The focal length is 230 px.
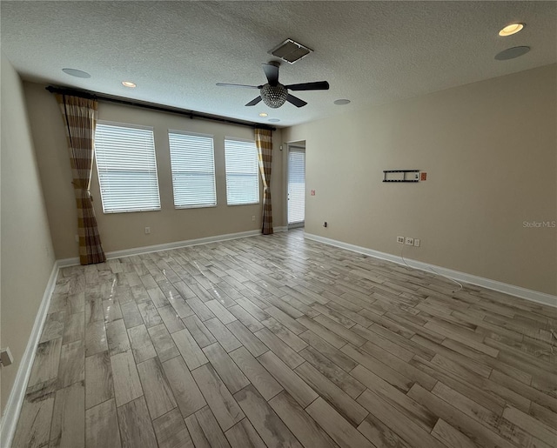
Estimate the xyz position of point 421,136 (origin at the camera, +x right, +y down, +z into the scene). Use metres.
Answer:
(2.09, -1.29, 3.31)

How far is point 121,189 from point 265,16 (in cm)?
353

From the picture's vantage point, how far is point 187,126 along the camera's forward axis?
439 centimetres

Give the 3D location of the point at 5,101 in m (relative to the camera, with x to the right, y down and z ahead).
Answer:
(-2.57, -1.16, 2.14)

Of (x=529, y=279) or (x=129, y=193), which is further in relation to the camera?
(x=129, y=193)

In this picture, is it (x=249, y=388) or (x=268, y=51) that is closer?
(x=249, y=388)

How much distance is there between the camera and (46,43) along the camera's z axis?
2.09 m

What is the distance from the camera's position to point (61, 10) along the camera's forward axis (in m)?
1.69

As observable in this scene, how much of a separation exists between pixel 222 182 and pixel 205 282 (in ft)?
8.50

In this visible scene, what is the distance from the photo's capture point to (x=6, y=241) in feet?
5.39

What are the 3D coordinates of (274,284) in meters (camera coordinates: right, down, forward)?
(-0.05, 0.80, 2.97)

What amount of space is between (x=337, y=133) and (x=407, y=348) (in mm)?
3796

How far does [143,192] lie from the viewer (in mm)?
4117

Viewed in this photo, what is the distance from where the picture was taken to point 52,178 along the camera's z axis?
131 inches

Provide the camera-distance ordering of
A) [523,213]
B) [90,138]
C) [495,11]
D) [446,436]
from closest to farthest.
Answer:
[446,436], [495,11], [523,213], [90,138]

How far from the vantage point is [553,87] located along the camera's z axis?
233 cm

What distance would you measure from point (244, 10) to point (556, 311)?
161 inches

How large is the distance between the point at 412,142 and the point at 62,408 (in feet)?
14.9

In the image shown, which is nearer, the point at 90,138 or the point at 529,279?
the point at 529,279

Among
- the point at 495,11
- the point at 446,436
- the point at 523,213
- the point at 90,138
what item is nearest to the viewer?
the point at 446,436

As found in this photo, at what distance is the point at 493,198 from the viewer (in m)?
2.77

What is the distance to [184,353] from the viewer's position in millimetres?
1812

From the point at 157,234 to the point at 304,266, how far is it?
2.87m
